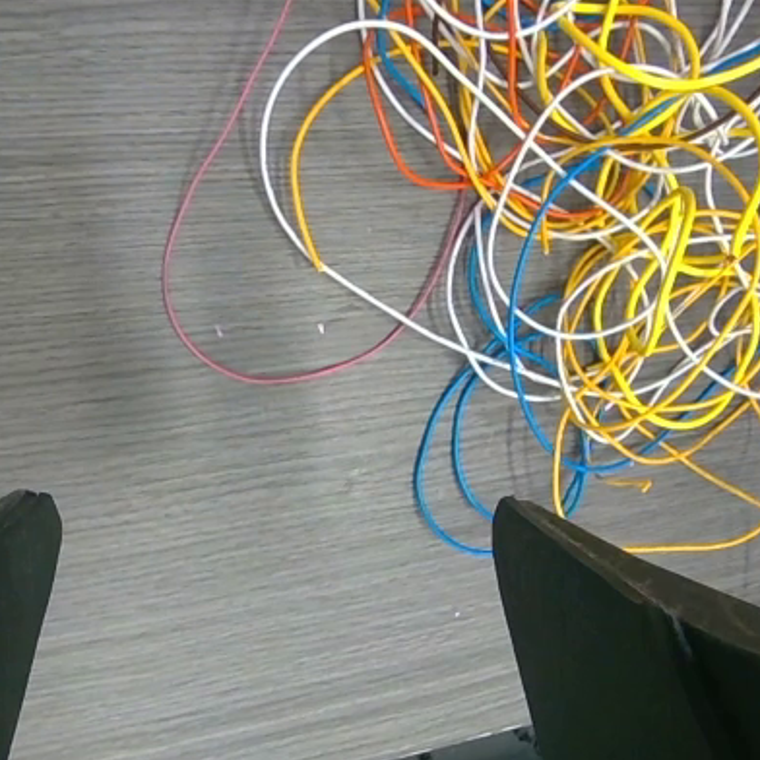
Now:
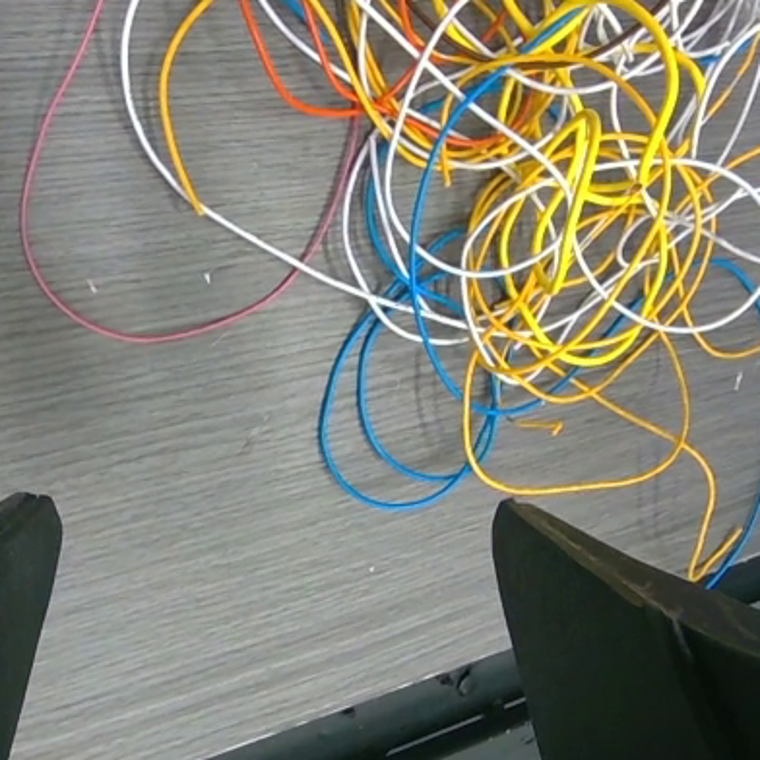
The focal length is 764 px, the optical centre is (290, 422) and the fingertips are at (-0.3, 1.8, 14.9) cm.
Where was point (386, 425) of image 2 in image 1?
[478, 475]
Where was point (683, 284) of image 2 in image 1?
out of view
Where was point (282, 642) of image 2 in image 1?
[368, 678]
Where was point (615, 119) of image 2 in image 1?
[709, 197]
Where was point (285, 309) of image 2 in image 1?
[390, 360]
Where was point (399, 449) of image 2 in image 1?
[489, 499]
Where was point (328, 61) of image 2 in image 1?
[442, 140]
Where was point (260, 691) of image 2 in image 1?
[344, 725]
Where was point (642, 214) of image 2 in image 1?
[735, 286]
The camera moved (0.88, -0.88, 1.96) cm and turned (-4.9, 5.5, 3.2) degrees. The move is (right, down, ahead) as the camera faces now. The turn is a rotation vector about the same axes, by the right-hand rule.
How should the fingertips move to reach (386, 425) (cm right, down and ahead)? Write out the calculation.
Same point in image 1: (478, 475)
Lens distortion: small
Without the rotation = (478, 475) rotated by (4.9, -5.5, -3.2) degrees = (402, 401)
Disparity in y = 401 - 425 = -24 px
Pixels from centre = 401 - 422 = -21 px
Depth = (focal length × move down - pixels from centre × move ahead) / disparity = (764 × (-0.88) - (-21) × 1.96) / (-24) = (-672.32 - (-41.16)) / (-24) = -631.16 / (-24) = 26.3 cm
Right of the camera = (x - centre x) × depth / focal length = (386 - 290) × 26.3 / 764 = 3.3 cm
Down from the camera = (y - centre y) × depth / focal length = (425 - 422) × 26.3 / 764 = 0.1 cm
Offset = (right, down, depth) - fingertips = (3.3, 0.1, 26.3) - (-0.3, 1.8, 14.9) = (3.6, -1.7, 11.4) cm
Between the fingers? no
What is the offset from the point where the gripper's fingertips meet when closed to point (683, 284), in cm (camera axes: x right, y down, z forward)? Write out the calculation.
Same point in image 1: out of view, so can't triangulate
Depth ≈ 30.4 cm
Right of the camera ≈ 15.8 cm
Down from the camera ≈ -5.6 cm
Offset = (right, down, depth) - fingertips = (15.8, -5.6, 30.4) - (-0.3, 1.8, 14.9) = (16.1, -7.4, 15.5) cm
Between the fingers? no
